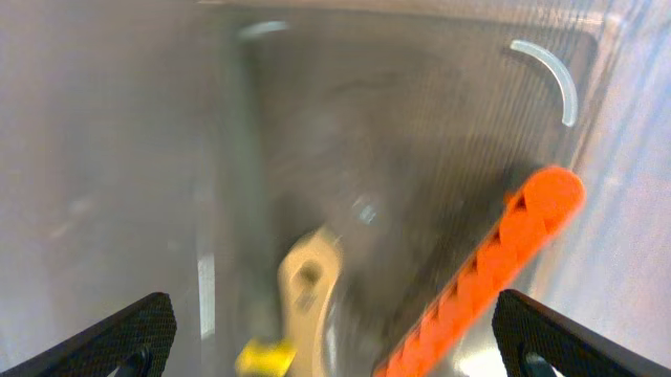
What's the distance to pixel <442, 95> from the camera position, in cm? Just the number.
14.0

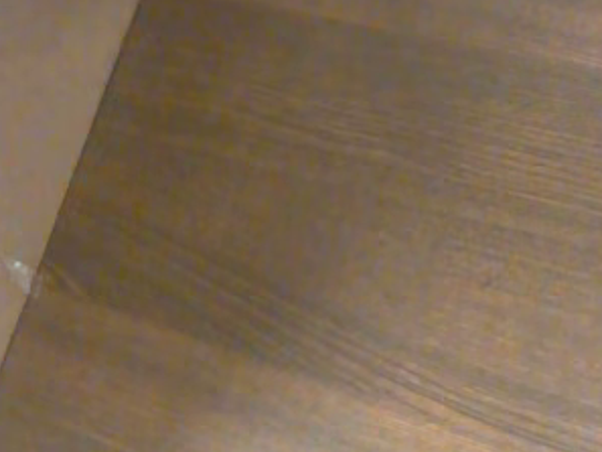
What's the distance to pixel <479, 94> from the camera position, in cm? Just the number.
49.0

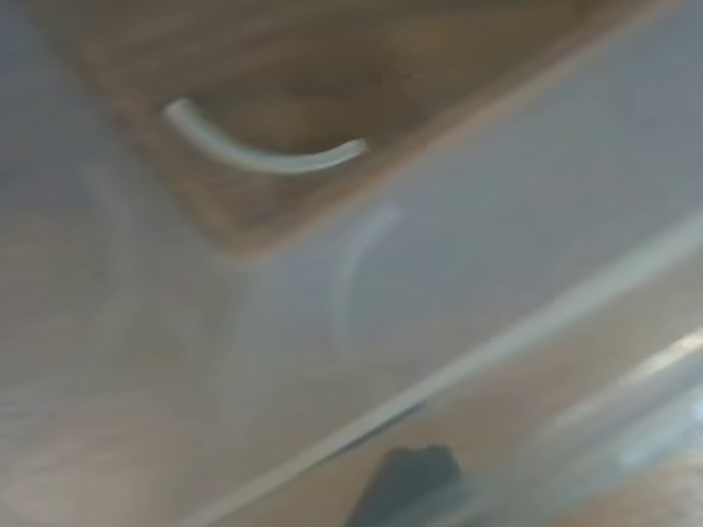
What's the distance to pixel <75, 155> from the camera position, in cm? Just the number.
13.9

